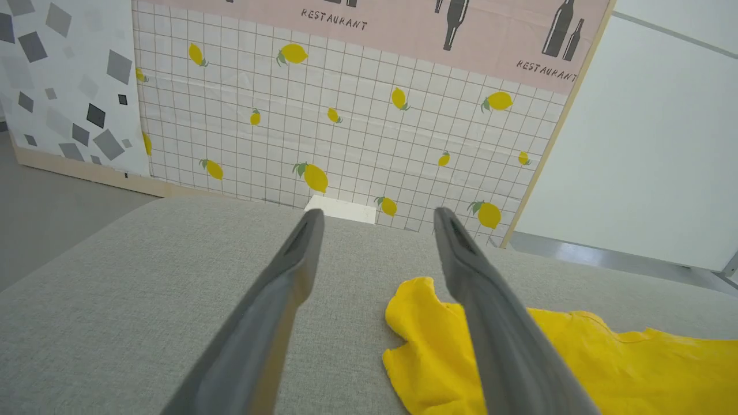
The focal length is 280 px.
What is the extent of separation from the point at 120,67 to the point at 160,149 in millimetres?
254

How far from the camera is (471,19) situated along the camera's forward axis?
702 millimetres

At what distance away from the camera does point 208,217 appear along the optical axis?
366 mm

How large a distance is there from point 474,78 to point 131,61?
3.177 feet

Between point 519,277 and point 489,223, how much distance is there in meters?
0.611

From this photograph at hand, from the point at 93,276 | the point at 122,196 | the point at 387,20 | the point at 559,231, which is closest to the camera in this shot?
the point at 93,276

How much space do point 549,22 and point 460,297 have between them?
0.886 meters

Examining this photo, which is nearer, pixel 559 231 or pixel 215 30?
pixel 215 30

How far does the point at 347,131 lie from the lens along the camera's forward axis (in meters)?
0.838

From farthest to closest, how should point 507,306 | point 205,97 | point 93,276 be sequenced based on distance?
1. point 205,97
2. point 93,276
3. point 507,306

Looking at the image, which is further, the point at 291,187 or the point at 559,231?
the point at 559,231

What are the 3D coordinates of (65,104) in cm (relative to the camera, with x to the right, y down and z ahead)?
(-95.3, -29.1, 85.0)

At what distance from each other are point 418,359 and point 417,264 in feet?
0.466

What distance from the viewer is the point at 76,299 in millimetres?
226

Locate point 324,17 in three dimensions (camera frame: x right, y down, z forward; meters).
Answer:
(-0.106, -0.459, 0.718)

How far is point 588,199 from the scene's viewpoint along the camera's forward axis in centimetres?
105.0

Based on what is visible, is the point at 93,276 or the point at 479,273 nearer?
the point at 479,273

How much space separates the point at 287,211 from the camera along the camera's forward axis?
16.26 inches

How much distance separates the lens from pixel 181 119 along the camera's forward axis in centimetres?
85.6

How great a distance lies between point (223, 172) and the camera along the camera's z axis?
0.924 metres

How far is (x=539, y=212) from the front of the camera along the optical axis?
3.565 ft

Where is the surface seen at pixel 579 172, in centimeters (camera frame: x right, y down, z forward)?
(78.3, -8.7, 101.0)

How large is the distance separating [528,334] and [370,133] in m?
0.807
